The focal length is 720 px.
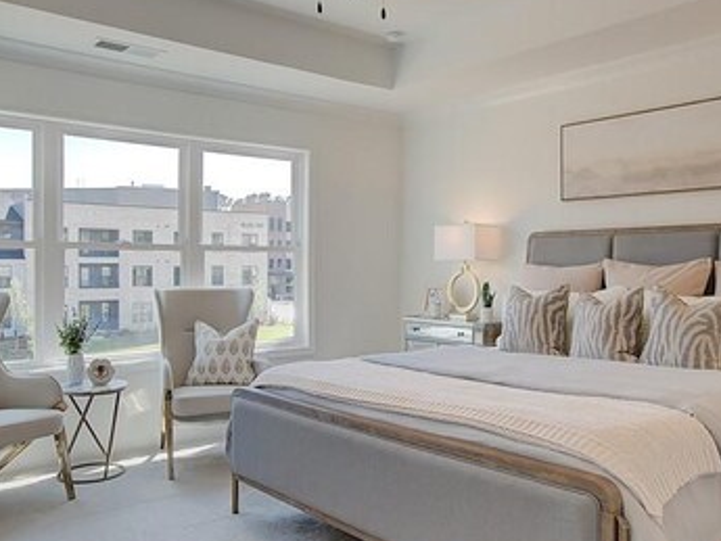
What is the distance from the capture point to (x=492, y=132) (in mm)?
5418

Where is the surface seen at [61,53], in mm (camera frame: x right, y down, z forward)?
(-1784, -1302, 4409)

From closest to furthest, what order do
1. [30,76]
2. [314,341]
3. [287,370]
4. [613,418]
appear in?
[613,418], [287,370], [30,76], [314,341]

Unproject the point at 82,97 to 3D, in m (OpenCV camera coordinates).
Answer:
(-1.74, -1.09, 4.62)

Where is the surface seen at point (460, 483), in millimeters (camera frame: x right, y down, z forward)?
(331, 699, 2340)

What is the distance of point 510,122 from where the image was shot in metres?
5.27

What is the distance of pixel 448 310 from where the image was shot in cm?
556

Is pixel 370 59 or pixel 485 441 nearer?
pixel 485 441

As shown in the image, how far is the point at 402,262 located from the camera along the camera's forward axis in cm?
621

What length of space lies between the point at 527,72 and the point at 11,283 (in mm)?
3502

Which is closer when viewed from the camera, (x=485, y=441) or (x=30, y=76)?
(x=485, y=441)

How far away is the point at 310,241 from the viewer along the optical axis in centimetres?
568

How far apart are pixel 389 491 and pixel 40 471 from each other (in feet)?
8.84

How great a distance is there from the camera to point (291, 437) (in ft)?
10.4

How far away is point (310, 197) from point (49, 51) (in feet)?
6.84

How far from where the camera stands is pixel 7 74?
434cm

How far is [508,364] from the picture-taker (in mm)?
3408

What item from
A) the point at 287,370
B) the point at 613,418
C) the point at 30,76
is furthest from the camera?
the point at 30,76

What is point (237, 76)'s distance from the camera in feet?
16.1

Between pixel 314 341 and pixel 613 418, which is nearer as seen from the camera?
pixel 613 418

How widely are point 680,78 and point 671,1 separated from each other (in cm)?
86

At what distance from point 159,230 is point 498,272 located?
2.47 m

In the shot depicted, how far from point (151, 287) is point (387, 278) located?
201 cm
